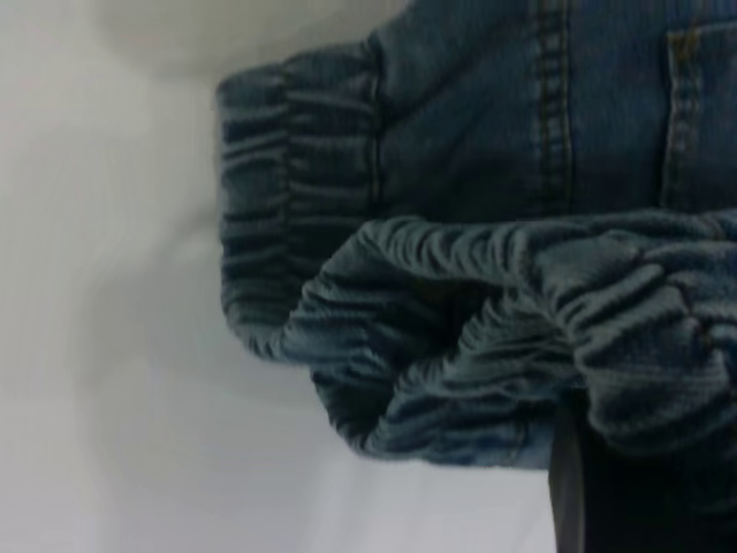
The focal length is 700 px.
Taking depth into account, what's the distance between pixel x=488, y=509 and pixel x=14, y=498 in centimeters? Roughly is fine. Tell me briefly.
About 15 cm.

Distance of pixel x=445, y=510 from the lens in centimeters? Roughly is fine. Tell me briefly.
Around 23 cm.

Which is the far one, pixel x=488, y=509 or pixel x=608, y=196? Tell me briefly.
The more distant is pixel x=488, y=509.

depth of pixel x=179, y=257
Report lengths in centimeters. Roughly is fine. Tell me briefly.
20 cm or so.

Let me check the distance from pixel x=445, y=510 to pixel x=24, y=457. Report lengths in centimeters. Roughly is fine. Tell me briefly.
That's roughly 13 cm.

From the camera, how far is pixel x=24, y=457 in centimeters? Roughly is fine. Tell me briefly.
Approximately 21 cm.

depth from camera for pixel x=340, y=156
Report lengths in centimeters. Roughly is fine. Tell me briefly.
About 19 cm.

